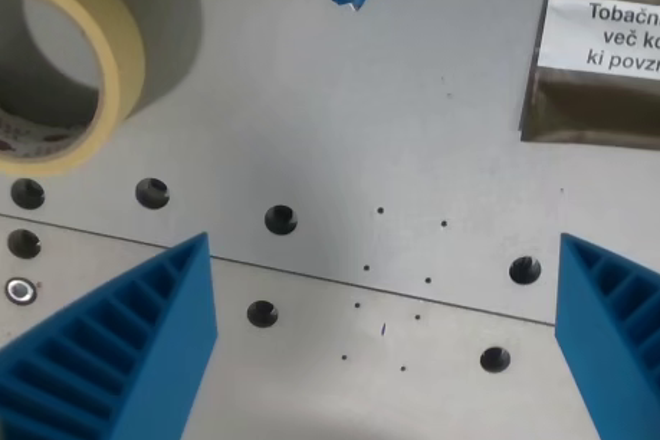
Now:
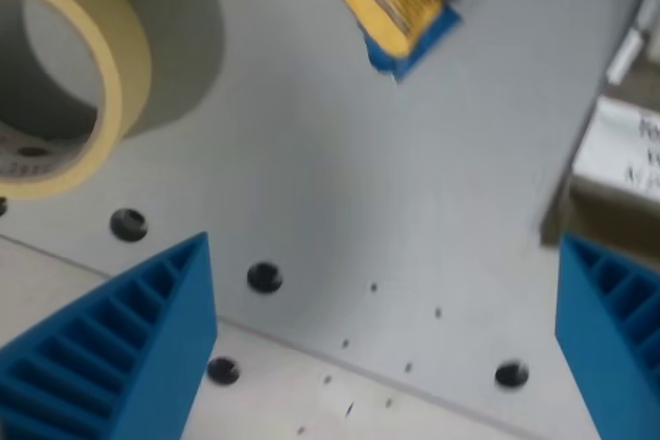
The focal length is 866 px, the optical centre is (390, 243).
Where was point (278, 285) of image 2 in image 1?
[294, 225]
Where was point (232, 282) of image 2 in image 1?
[252, 230]
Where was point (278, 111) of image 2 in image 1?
[261, 62]
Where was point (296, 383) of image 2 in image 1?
[330, 313]
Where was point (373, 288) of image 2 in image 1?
[379, 211]
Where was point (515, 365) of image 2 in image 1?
[527, 263]
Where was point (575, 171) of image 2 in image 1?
[541, 64]
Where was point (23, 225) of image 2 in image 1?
[62, 209]
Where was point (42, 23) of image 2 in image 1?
[42, 23]
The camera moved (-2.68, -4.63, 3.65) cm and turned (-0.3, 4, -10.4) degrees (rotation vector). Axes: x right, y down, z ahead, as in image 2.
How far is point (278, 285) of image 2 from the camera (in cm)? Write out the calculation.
Match in image 1: (294, 225)
Lens distortion: small
With the camera's turn undone = (294, 225) rotated by (0.3, -4, 10.4) degrees = (238, 198)
Shift in y = 198 - 285 = -87 px
Pixels from centre = 198 - 243 = -45 px
Depth = (focal length * move down - pixels from centre * move ahead) / shift = (866 * (-4.63) - (-45) * 3.65) / (-87) = (-4009.58 - (-164.25)) / (-87) = -3845.33 / (-87) = 44.2 cm
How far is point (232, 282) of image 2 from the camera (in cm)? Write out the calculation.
Match in image 1: (252, 230)
Lens distortion: small
With the camera's turn undone = (252, 230) rotated by (0.3, -4, 10.4) degrees = (195, 195)
Shift in y = 195 - 282 = -87 px
Pixels from centre = 195 - 243 = -48 px
Depth = (focal length * move down - pixels from centre * move ahead) / shift = (866 * (-4.63) - (-48) * 3.65) / (-87) = (-4009.58 - (-175.2)) / (-87) = -3834.38 / (-87) = 44.1 cm
